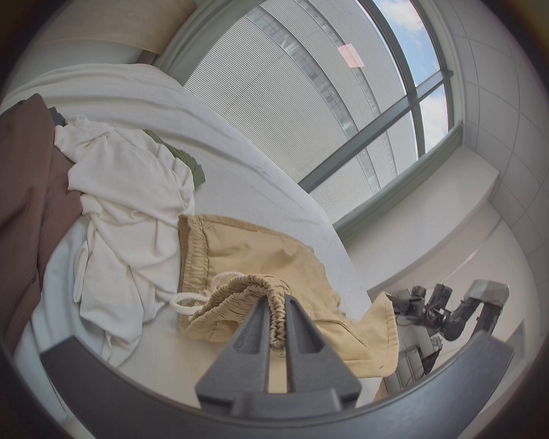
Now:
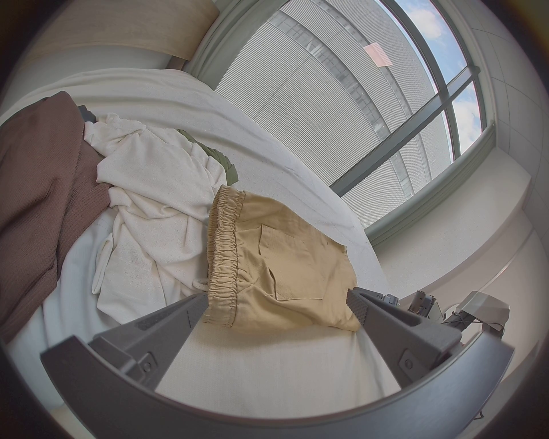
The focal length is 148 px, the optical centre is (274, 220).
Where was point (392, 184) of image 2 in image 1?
[358, 180]
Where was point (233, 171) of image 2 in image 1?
[200, 172]
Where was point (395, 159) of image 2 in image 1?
[362, 156]
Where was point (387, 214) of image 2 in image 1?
[354, 208]
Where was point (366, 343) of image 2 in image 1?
hidden
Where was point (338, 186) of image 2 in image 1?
[306, 182]
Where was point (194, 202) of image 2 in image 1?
[163, 206]
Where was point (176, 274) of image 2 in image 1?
[149, 277]
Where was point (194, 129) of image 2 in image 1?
[161, 128]
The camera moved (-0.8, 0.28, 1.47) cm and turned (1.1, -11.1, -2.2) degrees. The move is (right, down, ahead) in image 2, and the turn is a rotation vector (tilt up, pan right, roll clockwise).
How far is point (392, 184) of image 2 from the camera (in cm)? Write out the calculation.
Same point in image 1: (358, 180)
Lens distortion: too large to triangulate
Depth by eye ≈ 125.5 cm
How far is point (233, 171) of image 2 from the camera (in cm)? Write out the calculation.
Same point in image 1: (200, 172)
Lens distortion: too large to triangulate
Depth by eye ≈ 28.1 cm
